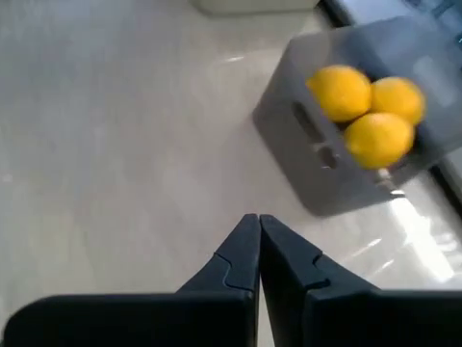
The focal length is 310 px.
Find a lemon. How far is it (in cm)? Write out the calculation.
Location: (340, 86)
Opposite edges: (328, 66), (358, 116)
Span in the image = sqrt((358 - 328)^2 + (116 - 66)^2) = 58 px
True span: about 5.3 cm
Depth = focal length * true span / span in the image = 310 * 5.3 / 58 = 28.3 cm
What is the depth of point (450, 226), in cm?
32.7
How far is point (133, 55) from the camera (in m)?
0.270
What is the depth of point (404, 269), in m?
0.283
